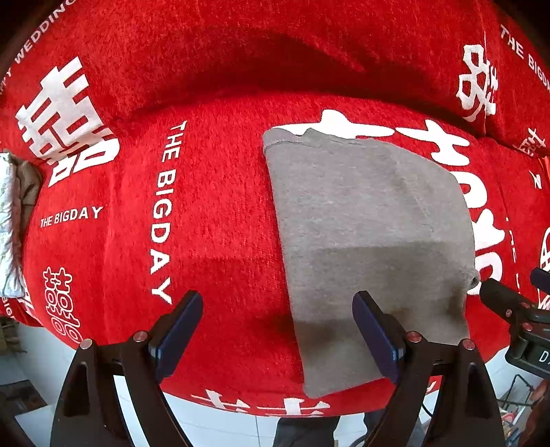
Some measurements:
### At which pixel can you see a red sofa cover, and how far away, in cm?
213,193, 27.4 centimetres

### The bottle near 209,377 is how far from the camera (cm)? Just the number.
bottle not found

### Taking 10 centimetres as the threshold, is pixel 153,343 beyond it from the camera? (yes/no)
no

